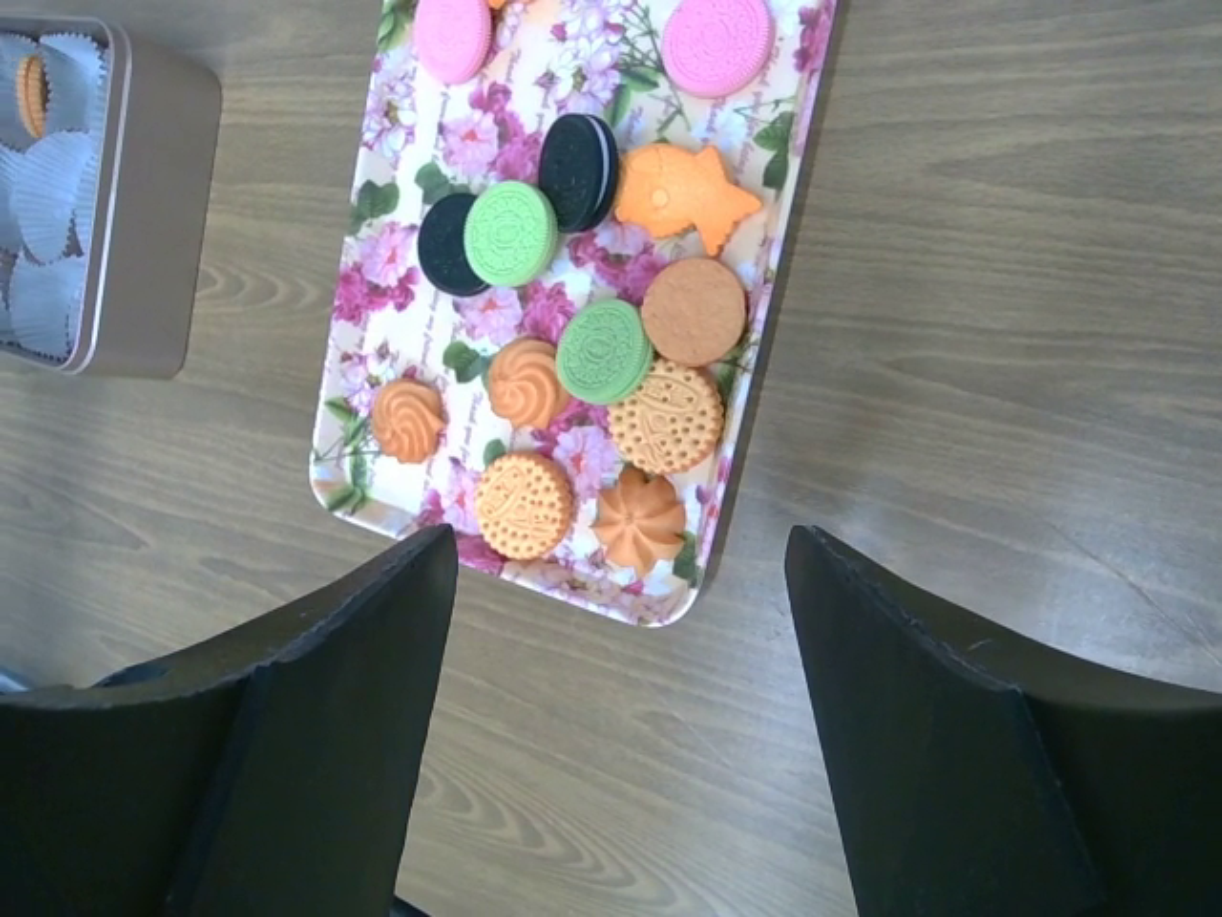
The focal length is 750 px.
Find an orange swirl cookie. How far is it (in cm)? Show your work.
Pixel: (527, 396)
Edges: (512, 343), (538, 427)
Size in the image = √((538 - 512)² + (427 - 343)²) = 88 px
Real size ≈ 3.9 cm
Depth = focal length × real size / size in the image = 750 × 3.9 / 88 = 33.2 cm
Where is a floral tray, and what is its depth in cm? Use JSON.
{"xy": [569, 56], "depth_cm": 32.7}
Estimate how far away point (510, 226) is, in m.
0.312
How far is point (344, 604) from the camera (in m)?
0.101
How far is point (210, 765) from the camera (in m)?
0.065
